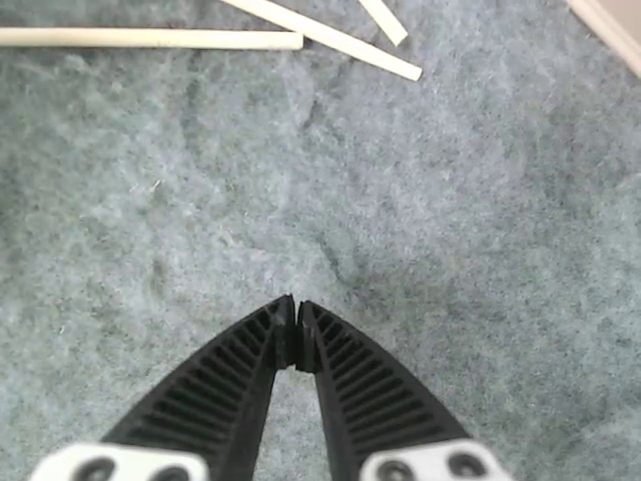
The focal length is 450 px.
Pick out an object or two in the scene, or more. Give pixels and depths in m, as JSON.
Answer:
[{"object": "basket", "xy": [614, 30], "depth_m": 0.161}]

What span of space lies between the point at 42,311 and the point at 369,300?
0.11 m

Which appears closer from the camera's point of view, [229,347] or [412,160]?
[229,347]

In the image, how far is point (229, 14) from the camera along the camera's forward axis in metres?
0.15

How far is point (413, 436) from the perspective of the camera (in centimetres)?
8.1

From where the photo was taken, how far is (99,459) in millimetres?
69

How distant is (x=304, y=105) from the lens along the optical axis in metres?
0.16

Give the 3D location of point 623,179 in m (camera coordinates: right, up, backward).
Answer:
(0.110, 0.023, -0.170)

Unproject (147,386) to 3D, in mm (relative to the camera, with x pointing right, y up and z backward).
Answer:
(-63, -50, -155)

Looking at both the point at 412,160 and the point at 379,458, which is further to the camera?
the point at 412,160

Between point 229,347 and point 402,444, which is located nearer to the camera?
point 402,444

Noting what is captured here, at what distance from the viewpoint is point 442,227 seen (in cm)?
16.5

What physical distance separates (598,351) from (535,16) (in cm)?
12.7

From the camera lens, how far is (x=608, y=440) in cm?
17.2

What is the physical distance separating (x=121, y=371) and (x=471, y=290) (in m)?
0.13

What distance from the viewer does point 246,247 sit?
0.16 metres

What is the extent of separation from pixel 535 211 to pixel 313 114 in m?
0.09

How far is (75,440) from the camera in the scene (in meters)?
0.15
